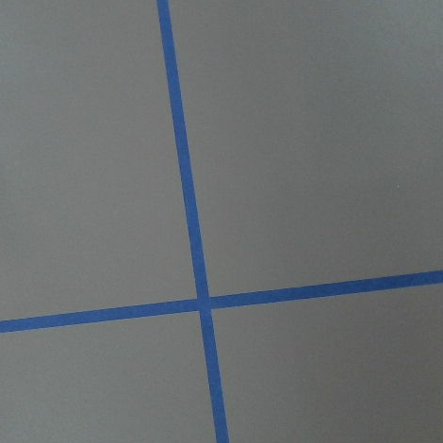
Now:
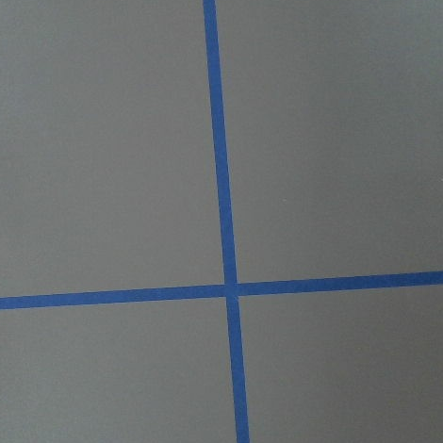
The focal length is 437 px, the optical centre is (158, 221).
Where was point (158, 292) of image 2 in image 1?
[134, 310]
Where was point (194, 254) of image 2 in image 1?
[166, 271]
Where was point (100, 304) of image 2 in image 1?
[78, 325]
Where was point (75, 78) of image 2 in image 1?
[44, 108]
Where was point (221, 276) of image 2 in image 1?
[194, 291]
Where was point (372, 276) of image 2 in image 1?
[338, 283]
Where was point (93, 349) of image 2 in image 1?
[74, 368]
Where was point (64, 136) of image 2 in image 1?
[36, 163]
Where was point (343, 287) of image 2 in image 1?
[311, 295]
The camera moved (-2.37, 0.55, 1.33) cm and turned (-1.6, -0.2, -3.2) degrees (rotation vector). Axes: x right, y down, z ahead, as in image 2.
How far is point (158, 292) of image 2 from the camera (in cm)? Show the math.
Same point in image 1: (134, 310)
Lens distortion: small
With the camera's turn undone = (134, 310) rotated by (1.6, 0.2, 3.2) degrees = (131, 296)
Shift in x = 131 - 158 = -27 px
Pixels from centre = 131 - 158 = -27 px
Depth = (focal length × move right - pixels from centre × move ahead) / shift = (437 × (-2.37) - (-27) × 1.33) / (-27) = (-1035.69 - (-35.91)) / (-27) = -999.78 / (-27) = 37.0 cm
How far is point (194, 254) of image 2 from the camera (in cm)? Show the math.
Same point in image 1: (166, 271)
Lens distortion: small
With the camera's turn undone = (166, 271) rotated by (1.6, 0.2, 3.2) degrees = (165, 259)
Shift in x = 165 - 194 = -29 px
Pixels from centre = 165 - 158 = 7 px
Depth = (focal length × move right - pixels from centre × move ahead) / shift = (437 × (-2.37) - 7 × 1.33) / (-29) = (-1035.69 - 9.31) / (-29) = -1045 / (-29) = 36.0 cm
